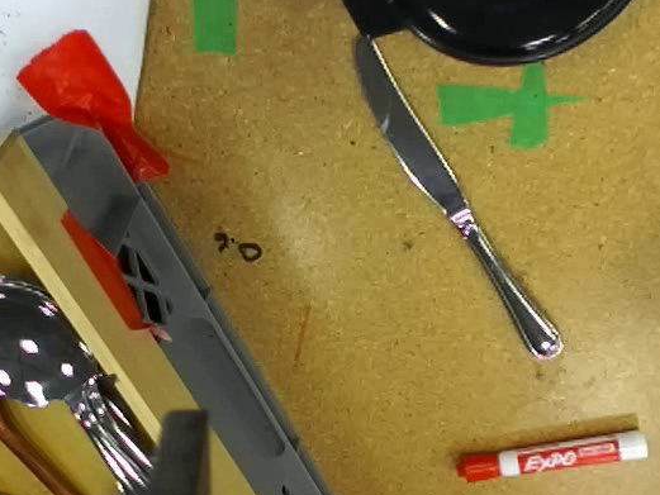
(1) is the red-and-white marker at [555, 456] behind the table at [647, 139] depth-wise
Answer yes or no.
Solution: yes
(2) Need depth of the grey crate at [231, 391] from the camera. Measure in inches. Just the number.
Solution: 23
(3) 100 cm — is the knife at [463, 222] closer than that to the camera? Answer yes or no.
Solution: yes
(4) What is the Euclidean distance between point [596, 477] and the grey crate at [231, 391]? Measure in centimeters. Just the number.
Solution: 27
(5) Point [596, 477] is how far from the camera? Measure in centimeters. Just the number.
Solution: 66
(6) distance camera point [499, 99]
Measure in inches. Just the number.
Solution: 21
